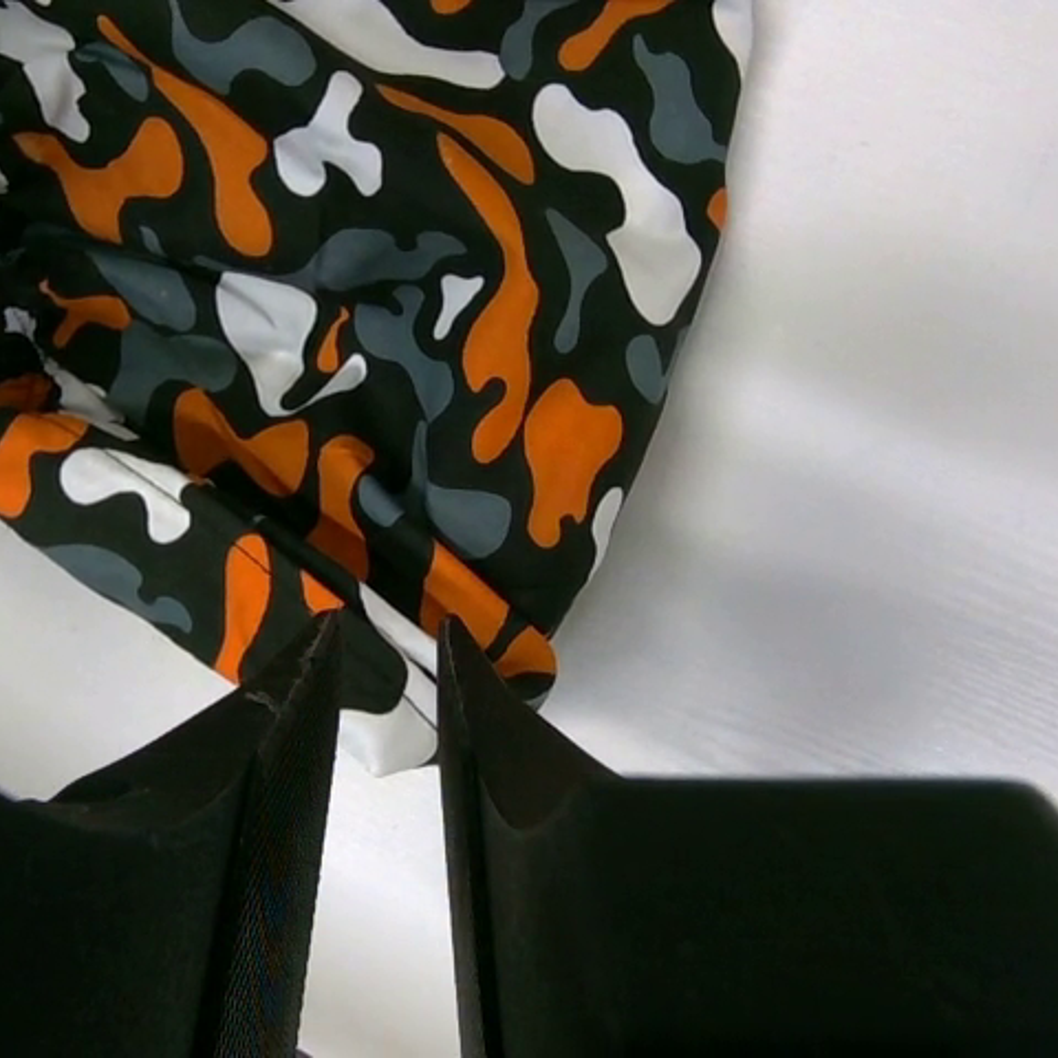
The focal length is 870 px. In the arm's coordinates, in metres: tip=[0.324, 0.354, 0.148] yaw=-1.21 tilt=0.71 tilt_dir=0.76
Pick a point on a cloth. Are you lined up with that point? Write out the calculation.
Cloth: pixel (344, 270)
Where the gripper would land if it went straight down: (492, 540)
Offset right in the image: about -0.039 m
Offset up in the image: about 0.065 m
Image right, in the arm's axes = (cos(yaw), sin(yaw)) = (cos(-1.21), sin(-1.21)) = (0.353, -0.936)
Image up, in the arm's axes = (-sin(yaw), cos(yaw)) = (0.936, 0.353)
Move = offset right * image right + offset up * image up = -0.039 * (0.353, -0.936) + 0.065 * (0.936, 0.353) = (0.047, 0.059) m
New position = tip + move = (0.324, 0.354) + (0.047, 0.059) = (0.371, 0.413) m
Distance to move = sqrt(0.047^2 + 0.059^2) = 0.075 m
Lined up (within 0.02 m)? 0.075 >= 0.02, so no
